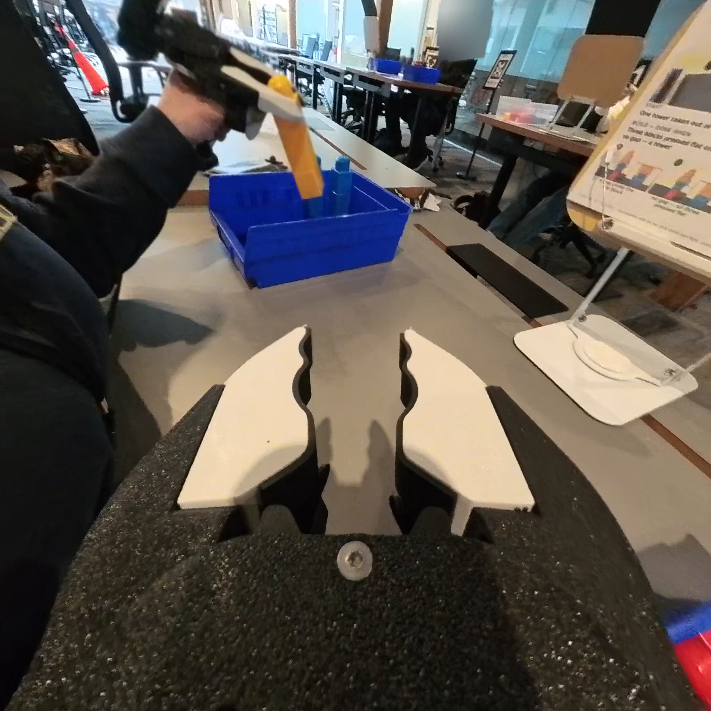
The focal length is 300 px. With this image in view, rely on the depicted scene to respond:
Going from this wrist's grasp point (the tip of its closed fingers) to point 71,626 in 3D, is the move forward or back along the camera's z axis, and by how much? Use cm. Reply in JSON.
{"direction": "back", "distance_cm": 9.8}

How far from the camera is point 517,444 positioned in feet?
0.24

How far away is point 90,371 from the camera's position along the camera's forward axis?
21.8 centimetres

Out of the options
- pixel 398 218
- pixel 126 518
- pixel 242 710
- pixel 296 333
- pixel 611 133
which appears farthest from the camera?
pixel 398 218

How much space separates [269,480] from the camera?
0.07 m

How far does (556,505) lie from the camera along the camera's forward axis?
0.06 m

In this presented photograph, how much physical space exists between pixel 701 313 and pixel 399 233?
8.550ft

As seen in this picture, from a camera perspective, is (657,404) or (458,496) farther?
(657,404)

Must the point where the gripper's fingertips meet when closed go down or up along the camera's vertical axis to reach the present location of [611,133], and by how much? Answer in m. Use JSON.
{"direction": "up", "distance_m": 0.258}

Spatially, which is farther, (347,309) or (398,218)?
(398,218)

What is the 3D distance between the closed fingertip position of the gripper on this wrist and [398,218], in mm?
426

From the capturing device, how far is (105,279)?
34.4 cm

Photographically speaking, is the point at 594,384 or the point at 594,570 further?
the point at 594,384

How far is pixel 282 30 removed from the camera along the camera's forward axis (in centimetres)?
492.6

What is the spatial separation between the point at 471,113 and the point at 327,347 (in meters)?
5.95

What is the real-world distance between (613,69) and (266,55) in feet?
17.56

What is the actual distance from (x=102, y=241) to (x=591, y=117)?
2467 millimetres

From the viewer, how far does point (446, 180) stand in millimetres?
3450

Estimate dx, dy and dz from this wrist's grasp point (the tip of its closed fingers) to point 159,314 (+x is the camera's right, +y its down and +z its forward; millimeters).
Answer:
(-263, -45, 258)

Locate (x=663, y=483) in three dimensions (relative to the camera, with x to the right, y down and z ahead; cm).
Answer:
(32.0, 13.3, 31.0)

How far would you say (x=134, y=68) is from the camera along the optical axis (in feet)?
6.54

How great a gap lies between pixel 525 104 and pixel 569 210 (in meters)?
2.00

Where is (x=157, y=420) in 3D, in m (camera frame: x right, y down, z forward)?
(-0.195, 0.064, 0.295)

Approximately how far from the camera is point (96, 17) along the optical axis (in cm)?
316.4

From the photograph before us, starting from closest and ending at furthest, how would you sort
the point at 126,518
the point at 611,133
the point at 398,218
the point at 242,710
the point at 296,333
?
1. the point at 242,710
2. the point at 126,518
3. the point at 296,333
4. the point at 611,133
5. the point at 398,218

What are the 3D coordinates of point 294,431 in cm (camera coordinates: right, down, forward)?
(-1.6, 2.0, 7.7)

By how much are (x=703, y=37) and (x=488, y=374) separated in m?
0.40
